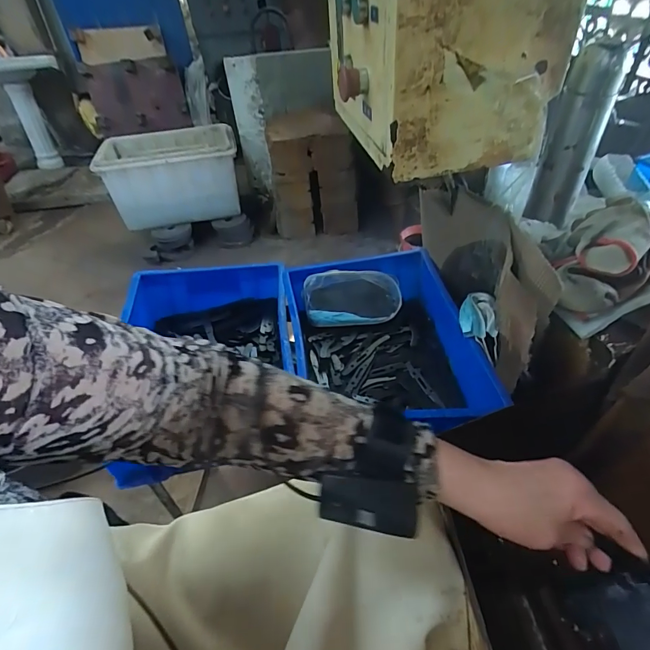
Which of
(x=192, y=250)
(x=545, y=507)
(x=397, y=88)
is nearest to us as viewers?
(x=545, y=507)

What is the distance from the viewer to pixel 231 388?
0.294 metres

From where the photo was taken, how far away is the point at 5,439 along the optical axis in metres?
0.196

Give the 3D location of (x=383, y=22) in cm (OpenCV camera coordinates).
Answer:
(6.2, -31.6, 43.1)

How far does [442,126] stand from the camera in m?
0.457

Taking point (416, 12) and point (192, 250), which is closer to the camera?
point (416, 12)

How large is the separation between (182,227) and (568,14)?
2165mm

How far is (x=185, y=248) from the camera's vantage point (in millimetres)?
2354

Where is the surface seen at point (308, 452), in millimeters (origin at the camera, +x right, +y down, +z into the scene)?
(-12, 96, 301)

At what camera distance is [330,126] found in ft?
6.235

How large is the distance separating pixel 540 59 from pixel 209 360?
46.1 centimetres

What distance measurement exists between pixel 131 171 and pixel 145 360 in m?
2.142

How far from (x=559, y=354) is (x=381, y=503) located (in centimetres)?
42.4

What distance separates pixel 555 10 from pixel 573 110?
16.2 centimetres

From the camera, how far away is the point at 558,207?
24.32 inches

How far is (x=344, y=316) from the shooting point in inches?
32.37

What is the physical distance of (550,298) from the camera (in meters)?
0.461

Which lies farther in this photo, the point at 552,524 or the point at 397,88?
the point at 397,88

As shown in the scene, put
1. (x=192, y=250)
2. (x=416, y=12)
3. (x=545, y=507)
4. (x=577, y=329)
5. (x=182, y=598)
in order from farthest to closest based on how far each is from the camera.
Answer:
1. (x=192, y=250)
2. (x=577, y=329)
3. (x=416, y=12)
4. (x=182, y=598)
5. (x=545, y=507)

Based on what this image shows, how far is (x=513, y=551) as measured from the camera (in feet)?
1.574

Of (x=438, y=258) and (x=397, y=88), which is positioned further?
(x=438, y=258)

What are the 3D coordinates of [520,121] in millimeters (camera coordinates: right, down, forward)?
(223, -232, 459)

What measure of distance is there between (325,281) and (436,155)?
392 millimetres
